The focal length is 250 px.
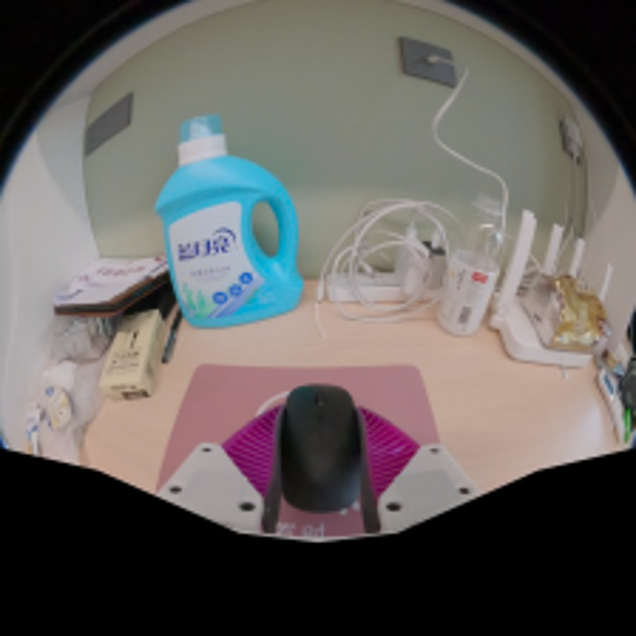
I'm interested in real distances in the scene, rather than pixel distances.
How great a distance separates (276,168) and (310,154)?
0.177 feet

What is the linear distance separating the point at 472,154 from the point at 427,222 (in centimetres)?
14.9

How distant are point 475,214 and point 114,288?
0.499 metres

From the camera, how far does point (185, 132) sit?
0.615 feet

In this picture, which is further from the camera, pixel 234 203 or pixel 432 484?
pixel 234 203

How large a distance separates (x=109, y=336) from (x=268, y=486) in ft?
1.255

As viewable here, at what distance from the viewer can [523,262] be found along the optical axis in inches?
9.07

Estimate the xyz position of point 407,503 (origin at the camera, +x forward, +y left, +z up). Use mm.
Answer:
(61, -30, -63)

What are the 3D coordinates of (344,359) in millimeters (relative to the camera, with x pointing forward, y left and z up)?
(282, -30, -48)

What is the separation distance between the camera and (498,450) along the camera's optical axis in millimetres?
169

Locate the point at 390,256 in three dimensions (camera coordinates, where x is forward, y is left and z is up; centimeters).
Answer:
(38.4, -11.7, 9.8)

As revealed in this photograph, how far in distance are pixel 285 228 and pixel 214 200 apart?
10.0 cm

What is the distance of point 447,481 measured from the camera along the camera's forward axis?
0.224 feet

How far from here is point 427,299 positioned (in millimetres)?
344

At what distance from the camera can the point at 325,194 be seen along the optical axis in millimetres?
336

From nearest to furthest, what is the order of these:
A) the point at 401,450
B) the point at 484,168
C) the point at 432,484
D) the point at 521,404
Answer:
the point at 432,484 < the point at 401,450 < the point at 521,404 < the point at 484,168

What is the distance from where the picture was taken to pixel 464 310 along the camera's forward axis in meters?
0.271

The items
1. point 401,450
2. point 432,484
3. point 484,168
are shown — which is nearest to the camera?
point 432,484

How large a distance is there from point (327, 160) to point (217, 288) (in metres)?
0.234

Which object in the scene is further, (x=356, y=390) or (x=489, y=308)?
(x=489, y=308)

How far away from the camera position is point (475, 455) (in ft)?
0.564

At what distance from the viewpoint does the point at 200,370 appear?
0.269m

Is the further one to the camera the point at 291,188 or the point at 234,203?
the point at 291,188
